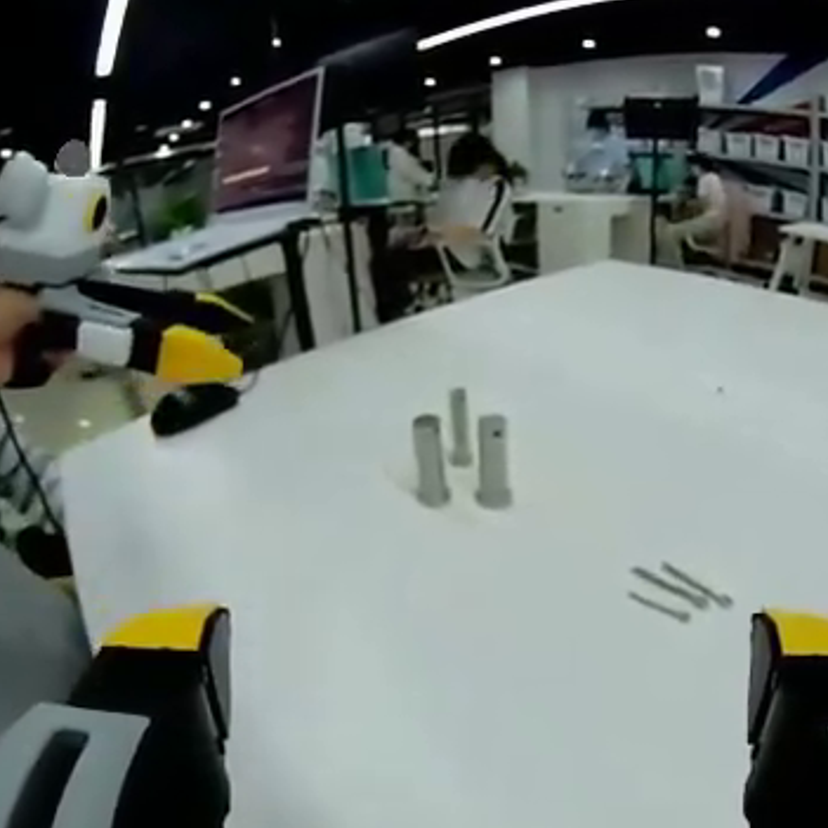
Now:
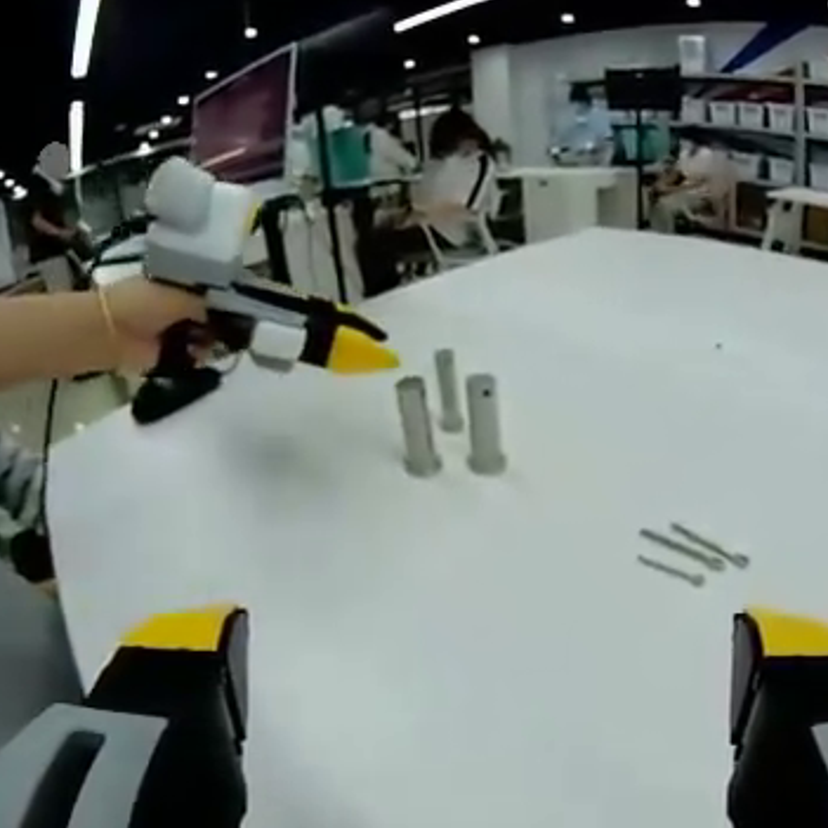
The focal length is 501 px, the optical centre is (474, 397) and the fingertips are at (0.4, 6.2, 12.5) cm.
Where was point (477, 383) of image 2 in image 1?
[489, 423]
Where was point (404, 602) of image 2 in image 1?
[409, 624]
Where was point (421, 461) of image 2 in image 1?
[431, 492]
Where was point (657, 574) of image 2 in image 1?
[647, 611]
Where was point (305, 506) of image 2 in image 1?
[314, 528]
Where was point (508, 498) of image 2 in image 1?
[513, 531]
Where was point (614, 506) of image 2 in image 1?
[613, 540]
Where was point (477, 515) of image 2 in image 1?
[483, 546]
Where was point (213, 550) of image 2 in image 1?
[226, 565]
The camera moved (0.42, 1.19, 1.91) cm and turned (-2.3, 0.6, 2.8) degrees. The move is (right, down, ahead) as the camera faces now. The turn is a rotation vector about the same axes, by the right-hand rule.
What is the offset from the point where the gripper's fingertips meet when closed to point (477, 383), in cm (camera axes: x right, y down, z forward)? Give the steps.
Same point in image 1: (489, 423)
Lens distortion: small
Corrected for the turn = (489, 423) rotated by (2.3, -0.6, -2.8) degrees = (484, 402)
Disparity in y = 402 - 383 = 19 px
Pixels from centre = 402 - 397 = 5 px
Depth = (focal length · move down - pixels from centre · move ahead) / disparity = (501 · 1.19 - 5 · 1.91) / 19 = (596.19 - 9.55) / 19 = 586.64 / 19 = 30.9 cm
Right of the camera = (x - centre x) · depth / focal length = (477 - 474) · 30.9 / 501 = 0.2 cm
Down from the camera = (y - centre y) · depth / focal length = (383 - 397) · 30.9 / 501 = -0.9 cm
Offset = (right, down, depth) - fingertips = (0.2, -0.9, 30.9) - (0.4, 6.2, 12.5) = (-0.2, -7.1, 18.4) cm
Between the fingers? no
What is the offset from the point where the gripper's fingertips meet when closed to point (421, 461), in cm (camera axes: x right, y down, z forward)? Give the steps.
Same point in image 1: (431, 492)
Lens distortion: too large to triangulate
Depth by eye ≈ 33.2 cm
Right of the camera = (x - centre x) · depth / focal length = (421 - 474) · 33.2 / 501 = -3.5 cm
Down from the camera = (y - centre y) · depth / focal length = (461 - 397) · 33.2 / 501 = 4.2 cm
Offset = (right, down, depth) - fingertips = (-3.5, 4.2, 33.2) - (0.4, 6.2, 12.5) = (-3.9, -2.0, 20.7) cm
Between the fingers? no
